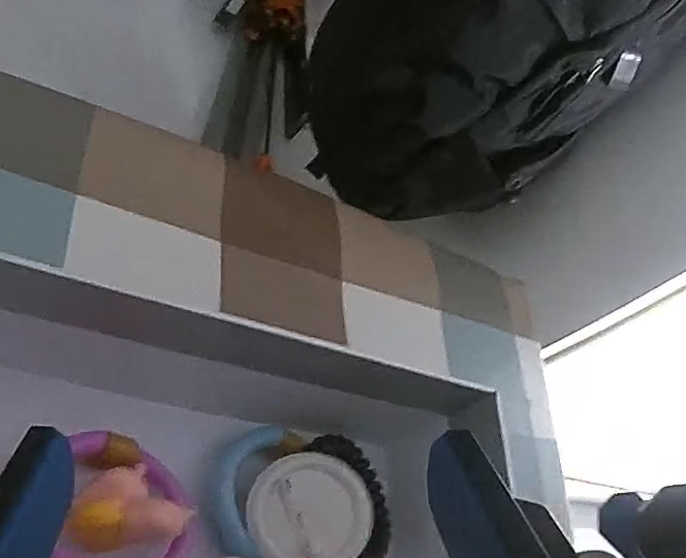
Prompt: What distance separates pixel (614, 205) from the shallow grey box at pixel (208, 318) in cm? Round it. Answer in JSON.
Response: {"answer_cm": 41}

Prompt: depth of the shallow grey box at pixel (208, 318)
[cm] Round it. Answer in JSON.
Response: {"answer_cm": 16}

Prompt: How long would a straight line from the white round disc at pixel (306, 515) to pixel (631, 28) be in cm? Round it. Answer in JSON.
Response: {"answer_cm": 38}

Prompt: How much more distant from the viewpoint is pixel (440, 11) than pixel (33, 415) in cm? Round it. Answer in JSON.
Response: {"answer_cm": 28}

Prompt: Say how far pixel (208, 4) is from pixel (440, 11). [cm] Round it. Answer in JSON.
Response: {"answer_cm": 77}

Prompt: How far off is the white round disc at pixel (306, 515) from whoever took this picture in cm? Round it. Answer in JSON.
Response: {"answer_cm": 20}

